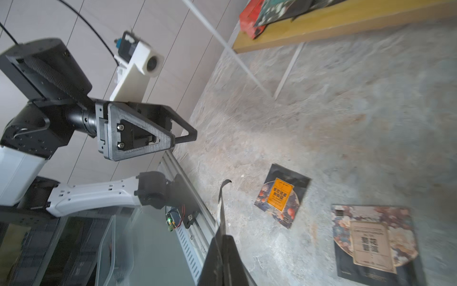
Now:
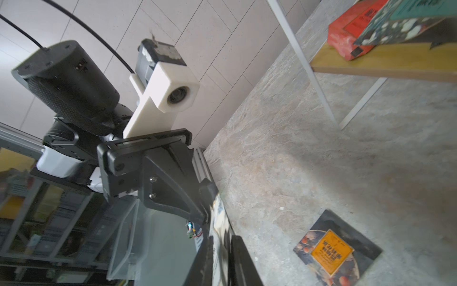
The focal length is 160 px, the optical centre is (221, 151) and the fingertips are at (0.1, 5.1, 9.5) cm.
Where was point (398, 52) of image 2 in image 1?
[277, 27]
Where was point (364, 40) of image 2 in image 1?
[259, 22]
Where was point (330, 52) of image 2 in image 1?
[243, 36]
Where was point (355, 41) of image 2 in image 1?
[254, 24]
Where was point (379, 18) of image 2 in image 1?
[265, 6]
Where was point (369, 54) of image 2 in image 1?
[264, 32]
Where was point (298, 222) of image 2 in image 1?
[255, 182]
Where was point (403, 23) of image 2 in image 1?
[276, 7]
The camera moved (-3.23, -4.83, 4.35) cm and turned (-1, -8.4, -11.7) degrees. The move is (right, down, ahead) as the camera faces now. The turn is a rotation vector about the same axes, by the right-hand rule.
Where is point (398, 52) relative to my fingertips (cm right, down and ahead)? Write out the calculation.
Match in image 1: (277, 27)
Lens distortion: small
With the camera's turn undone = (277, 27) rotated by (1, 8.4, 11.7) degrees = (333, 30)
Parallax in x = 333 − 398 = -65 px
Pixels from centre = 333 − 221 = 112 px
Depth = (focal length × move right − pixels from centre × move ahead) / parallax = (160 × (-3.23) − 112 × 4.35) / (-65) = (-516.8 − 487.2) / (-65) = -1004 / (-65) = 15.4 cm
Right of the camera ≈ 17.0 cm
Down from the camera ≈ -8.9 cm
From the fingertips = (right, down, depth) − fingertips = (17.0, -8.9, 15.4) − (0.1, 5.1, 9.5) = (16.9, -14.0, 5.9) cm
Would the fingertips close on that exact spot? no
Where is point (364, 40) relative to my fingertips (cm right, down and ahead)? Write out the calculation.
Match in image 1: (259, 22)
Lens distortion: small
With the camera's turn undone = (259, 22) rotated by (1, 8.4, 11.7) degrees = (314, 23)
Parallax in x = 314 − 364 = -50 px
Pixels from centre = 314 − 221 = 93 px
Depth = (focal length × move right − pixels from centre × move ahead) / parallax = (160 × (-3.23) − 93 × 4.35) / (-50) = (-516.8 − 404.55) / (-50) = -921.35 / (-50) = 18.4 cm
Right of the camera ≈ 16.5 cm
Down from the camera ≈ -12.0 cm
From the fingertips = (right, down, depth) − fingertips = (16.5, -12.0, 18.4) − (0.1, 5.1, 9.5) = (16.4, -17.1, 8.9) cm
Would the fingertips close on that exact spot? no
